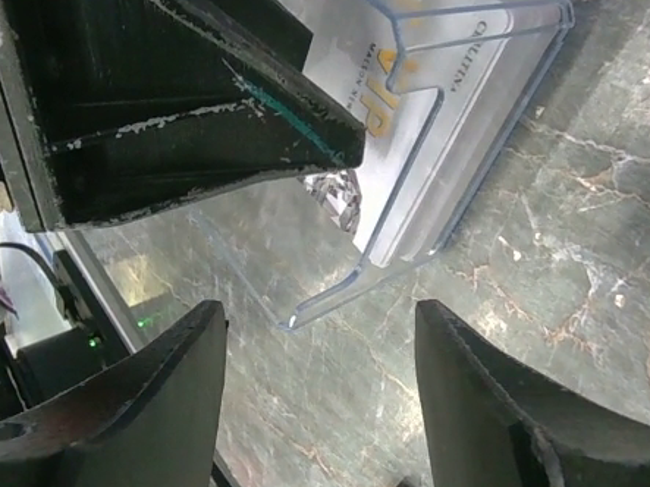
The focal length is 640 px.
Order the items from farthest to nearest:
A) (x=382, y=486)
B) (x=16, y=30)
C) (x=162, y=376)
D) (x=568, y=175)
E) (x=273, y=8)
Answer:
(x=382, y=486)
(x=273, y=8)
(x=568, y=175)
(x=16, y=30)
(x=162, y=376)

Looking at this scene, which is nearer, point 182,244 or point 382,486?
point 382,486

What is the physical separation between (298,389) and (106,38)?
213 mm

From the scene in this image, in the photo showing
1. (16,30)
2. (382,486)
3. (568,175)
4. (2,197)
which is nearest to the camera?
(16,30)

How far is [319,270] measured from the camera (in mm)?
265

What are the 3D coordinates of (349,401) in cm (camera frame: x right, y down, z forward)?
(1.1, 6.9, 27.8)

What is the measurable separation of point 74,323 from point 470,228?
1.469 ft

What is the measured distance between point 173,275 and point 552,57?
28.1 cm

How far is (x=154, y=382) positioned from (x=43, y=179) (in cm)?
6.7

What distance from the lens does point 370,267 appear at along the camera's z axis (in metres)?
0.235

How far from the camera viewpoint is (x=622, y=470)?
44mm

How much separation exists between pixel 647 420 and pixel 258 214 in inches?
7.01

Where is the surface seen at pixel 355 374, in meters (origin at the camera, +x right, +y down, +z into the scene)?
(0.013, 0.055, 0.268)

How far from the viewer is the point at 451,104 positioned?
16.0 centimetres

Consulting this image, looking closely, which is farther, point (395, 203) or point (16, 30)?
point (395, 203)

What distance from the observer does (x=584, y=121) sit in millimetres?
156

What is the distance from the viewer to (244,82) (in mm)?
148

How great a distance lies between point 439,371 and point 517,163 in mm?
83

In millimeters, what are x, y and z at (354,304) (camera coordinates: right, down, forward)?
(12, 24, 254)

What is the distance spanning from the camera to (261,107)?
0.153 metres

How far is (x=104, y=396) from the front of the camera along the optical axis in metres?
0.088

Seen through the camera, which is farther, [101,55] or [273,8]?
[273,8]

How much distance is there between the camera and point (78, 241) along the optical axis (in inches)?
20.79
